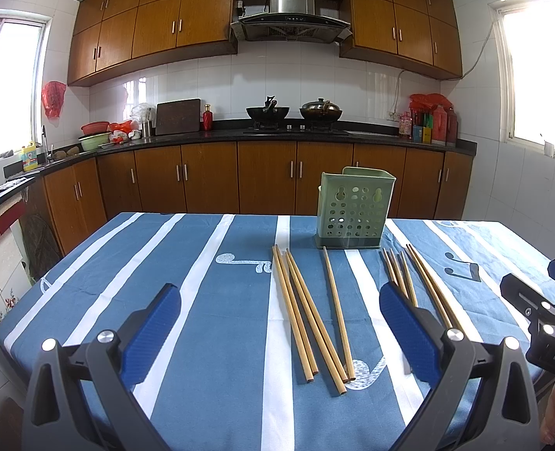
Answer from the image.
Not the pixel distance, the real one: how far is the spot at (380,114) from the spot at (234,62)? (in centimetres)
136.1 centimetres
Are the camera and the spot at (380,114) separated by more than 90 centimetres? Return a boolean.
true
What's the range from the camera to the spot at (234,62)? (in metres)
1.642 metres
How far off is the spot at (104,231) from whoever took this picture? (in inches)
18.3 inches
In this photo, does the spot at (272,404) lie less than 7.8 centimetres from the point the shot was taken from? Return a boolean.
false
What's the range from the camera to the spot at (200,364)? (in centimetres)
21.0 centimetres
